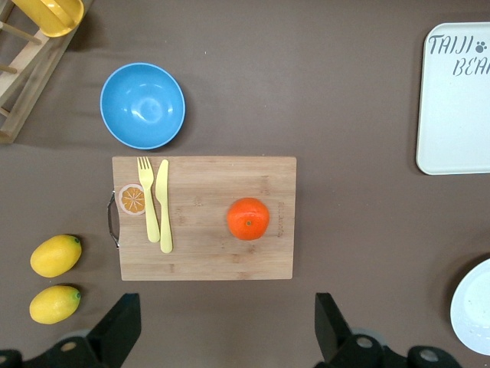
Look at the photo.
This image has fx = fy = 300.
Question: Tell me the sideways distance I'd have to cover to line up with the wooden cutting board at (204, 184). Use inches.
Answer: 2.6in left, more or less.

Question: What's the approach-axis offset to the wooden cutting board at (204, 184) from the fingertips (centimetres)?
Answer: Estimated 37.4cm.

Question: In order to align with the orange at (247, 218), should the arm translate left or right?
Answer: That's right.

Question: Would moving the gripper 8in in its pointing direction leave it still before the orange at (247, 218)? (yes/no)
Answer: yes

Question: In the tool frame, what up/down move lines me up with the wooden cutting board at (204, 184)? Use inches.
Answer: Shift 1.4in up.

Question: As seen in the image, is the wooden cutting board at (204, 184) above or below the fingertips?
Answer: The wooden cutting board at (204, 184) appears above the fingertips in the image.

